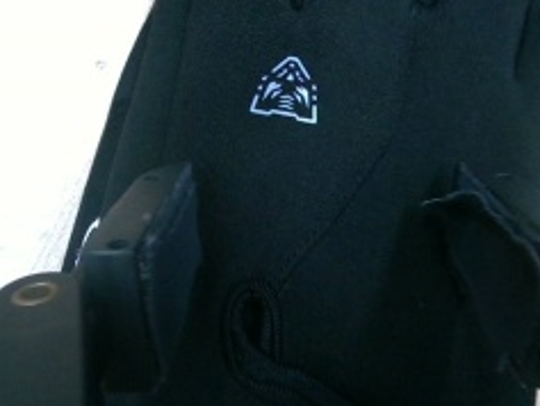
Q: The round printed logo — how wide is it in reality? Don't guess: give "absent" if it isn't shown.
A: absent
Q: Find a small white logo and give the pixel. Don't guess: give "absent" if it isn't shown.
A: column 285, row 90
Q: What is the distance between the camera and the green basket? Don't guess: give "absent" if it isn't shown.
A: absent
